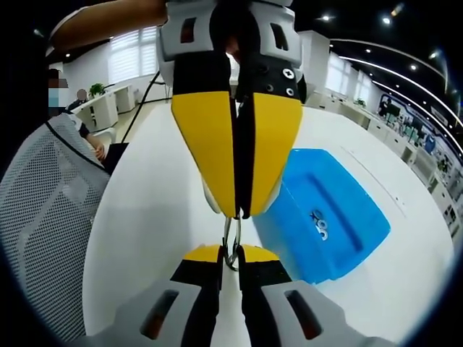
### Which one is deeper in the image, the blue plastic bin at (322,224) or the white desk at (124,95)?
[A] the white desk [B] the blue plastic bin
[A] the white desk

